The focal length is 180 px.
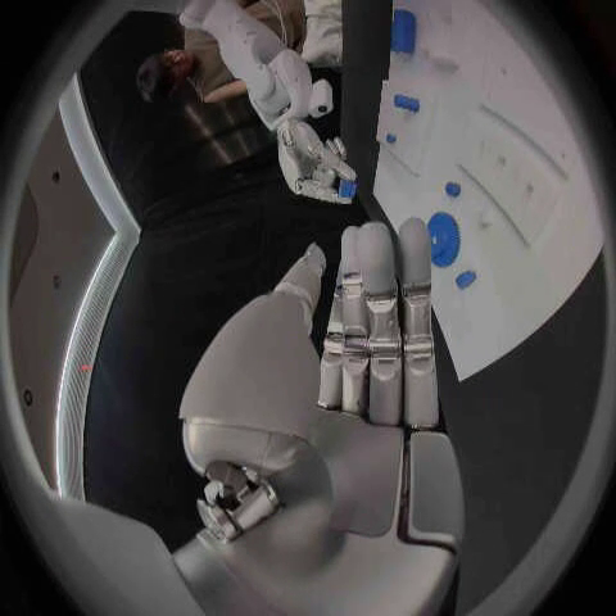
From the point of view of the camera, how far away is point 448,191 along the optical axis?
15.3 cm

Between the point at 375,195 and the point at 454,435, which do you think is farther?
the point at 375,195

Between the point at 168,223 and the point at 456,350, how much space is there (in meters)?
1.76

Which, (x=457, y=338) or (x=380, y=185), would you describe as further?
(x=380, y=185)

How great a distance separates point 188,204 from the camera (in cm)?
117.3

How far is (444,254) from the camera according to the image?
18.4 cm

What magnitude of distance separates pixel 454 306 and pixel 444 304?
20 mm

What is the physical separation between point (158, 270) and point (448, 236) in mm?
1374

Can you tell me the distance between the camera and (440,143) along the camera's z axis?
15.0cm

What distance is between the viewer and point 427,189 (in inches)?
7.99

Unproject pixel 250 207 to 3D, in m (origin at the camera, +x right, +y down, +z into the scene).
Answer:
(-0.429, -0.588, 1.152)

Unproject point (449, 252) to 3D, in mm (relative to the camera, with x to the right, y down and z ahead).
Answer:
(174, -57, 175)

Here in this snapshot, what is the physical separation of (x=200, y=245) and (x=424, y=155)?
1.19 meters

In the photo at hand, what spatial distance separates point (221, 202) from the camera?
1.20 metres

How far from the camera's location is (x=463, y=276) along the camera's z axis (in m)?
0.15

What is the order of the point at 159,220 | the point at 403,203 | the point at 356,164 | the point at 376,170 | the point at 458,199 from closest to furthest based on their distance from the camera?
the point at 458,199
the point at 403,203
the point at 376,170
the point at 356,164
the point at 159,220

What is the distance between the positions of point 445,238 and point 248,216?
118.6cm

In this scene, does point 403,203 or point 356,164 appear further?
point 356,164

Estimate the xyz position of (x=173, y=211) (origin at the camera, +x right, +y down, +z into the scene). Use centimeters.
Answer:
(-115.1, -66.0, 113.3)

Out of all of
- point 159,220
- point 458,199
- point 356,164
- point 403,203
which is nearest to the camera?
point 458,199

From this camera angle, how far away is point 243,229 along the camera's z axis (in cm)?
103.9

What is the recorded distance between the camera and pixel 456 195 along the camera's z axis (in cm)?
15.2

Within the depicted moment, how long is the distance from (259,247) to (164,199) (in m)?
1.16
